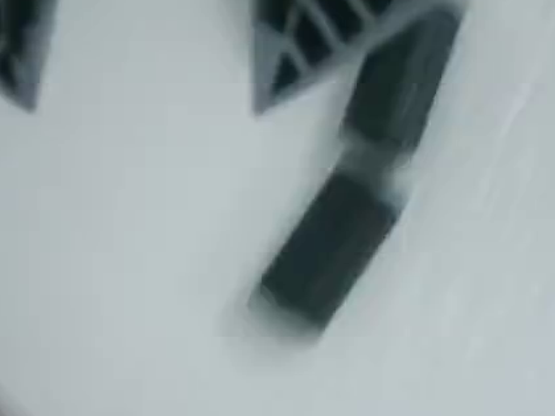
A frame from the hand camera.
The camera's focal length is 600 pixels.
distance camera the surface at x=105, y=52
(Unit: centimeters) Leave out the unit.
27.2

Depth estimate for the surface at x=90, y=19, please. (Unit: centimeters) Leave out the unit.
27.2

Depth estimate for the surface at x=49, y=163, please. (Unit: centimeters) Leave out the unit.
27.2

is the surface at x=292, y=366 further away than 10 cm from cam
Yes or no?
Yes

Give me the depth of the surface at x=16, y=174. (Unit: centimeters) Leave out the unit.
27.1

